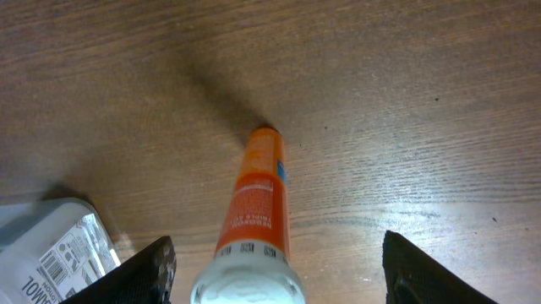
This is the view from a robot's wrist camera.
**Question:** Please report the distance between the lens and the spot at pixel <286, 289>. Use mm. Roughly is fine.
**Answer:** around 76 millimetres

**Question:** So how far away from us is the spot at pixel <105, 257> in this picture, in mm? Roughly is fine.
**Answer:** around 228 millimetres

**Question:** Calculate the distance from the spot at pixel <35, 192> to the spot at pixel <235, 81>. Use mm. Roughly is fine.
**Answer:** around 195 millimetres

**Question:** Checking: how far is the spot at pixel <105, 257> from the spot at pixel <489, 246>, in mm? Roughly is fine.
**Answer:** around 329 millimetres

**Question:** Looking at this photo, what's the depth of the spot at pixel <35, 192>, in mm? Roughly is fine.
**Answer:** around 227 millimetres

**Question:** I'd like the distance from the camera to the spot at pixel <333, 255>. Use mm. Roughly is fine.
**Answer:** around 244 millimetres

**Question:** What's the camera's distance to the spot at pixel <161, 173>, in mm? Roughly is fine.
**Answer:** around 217 millimetres

